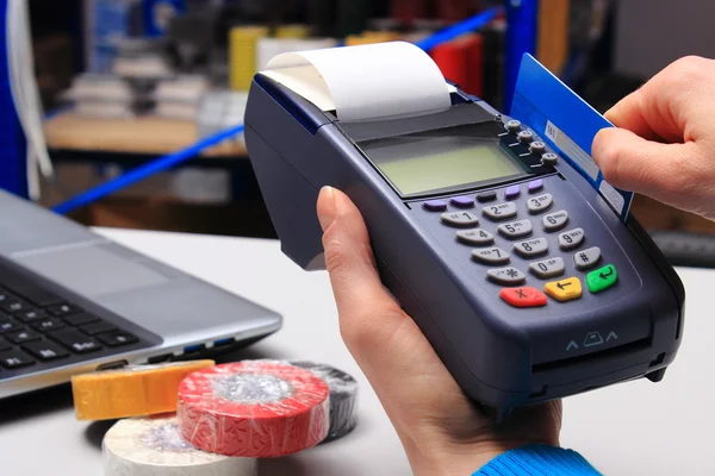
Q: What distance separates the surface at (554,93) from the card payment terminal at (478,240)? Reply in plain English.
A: From the surface at (554,93) to the card payment terminal at (478,240) it is 8.0 centimeters.
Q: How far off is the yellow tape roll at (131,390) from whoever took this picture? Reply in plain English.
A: The photo places the yellow tape roll at (131,390) at a depth of 66.7 centimeters.
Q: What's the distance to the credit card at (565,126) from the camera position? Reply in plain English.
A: The photo places the credit card at (565,126) at a depth of 66.1 centimeters.
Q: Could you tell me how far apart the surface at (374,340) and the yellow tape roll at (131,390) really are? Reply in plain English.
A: The distance from the surface at (374,340) to the yellow tape roll at (131,390) is 11.1 centimeters.
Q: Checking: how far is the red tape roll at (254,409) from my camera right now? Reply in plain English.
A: Looking through the camera, the red tape roll at (254,409) is about 63.3 centimeters away.
